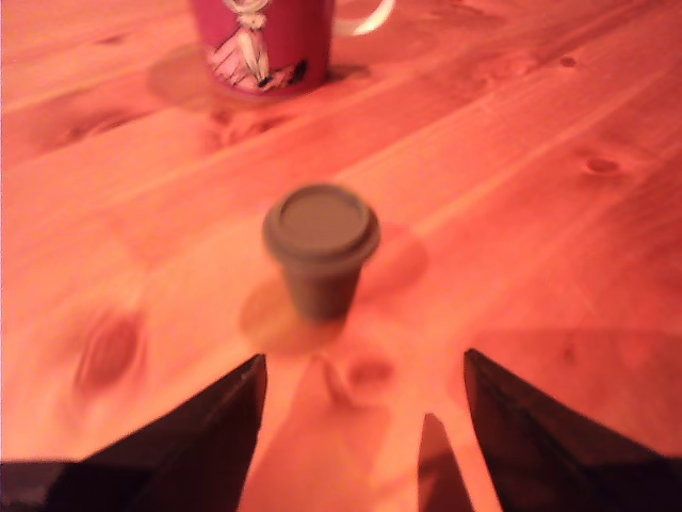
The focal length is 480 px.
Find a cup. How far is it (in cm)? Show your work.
Position in the image: (321, 232)
Edges: (282, 270), (378, 224)
Apparent size = √((378 - 282)² + (270 - 224)²) = 106 px
Physical size ≈ 3.0 cm
Depth = focal length · physical size / apparent size = 480 · 3.0 / 106 = 13.6 cm
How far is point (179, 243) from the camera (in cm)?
18.8
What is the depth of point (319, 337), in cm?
16.2
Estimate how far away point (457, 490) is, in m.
0.131
